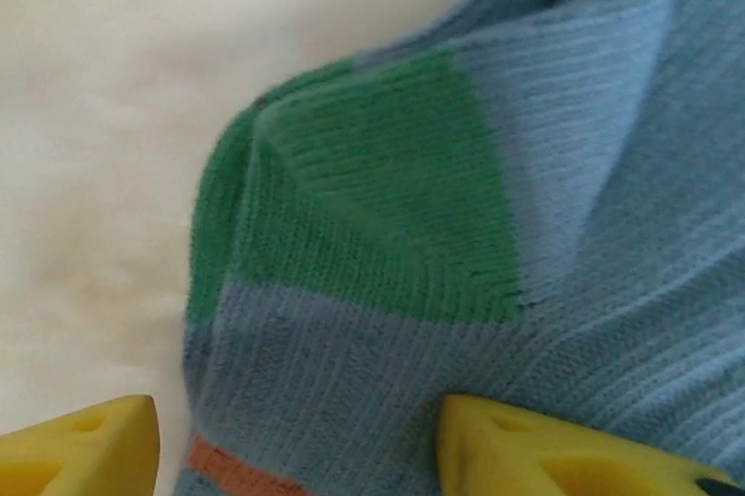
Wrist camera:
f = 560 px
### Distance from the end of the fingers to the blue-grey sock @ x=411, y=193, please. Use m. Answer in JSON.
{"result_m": 0.044}

